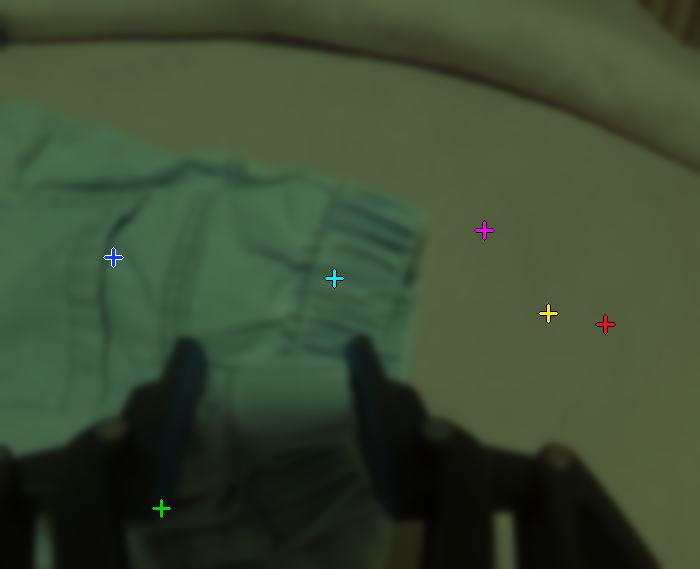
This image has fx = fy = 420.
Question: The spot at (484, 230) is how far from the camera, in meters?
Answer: roughly 0.207 metres

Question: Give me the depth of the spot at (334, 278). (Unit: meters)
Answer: roughly 0.115 metres

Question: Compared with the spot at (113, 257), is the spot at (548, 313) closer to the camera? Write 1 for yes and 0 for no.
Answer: 0

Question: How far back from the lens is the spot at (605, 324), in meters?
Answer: roughly 0.181 metres

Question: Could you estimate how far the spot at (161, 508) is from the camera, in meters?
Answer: roughly 0.062 metres

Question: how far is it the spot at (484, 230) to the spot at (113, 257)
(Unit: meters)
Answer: roughly 0.171 metres

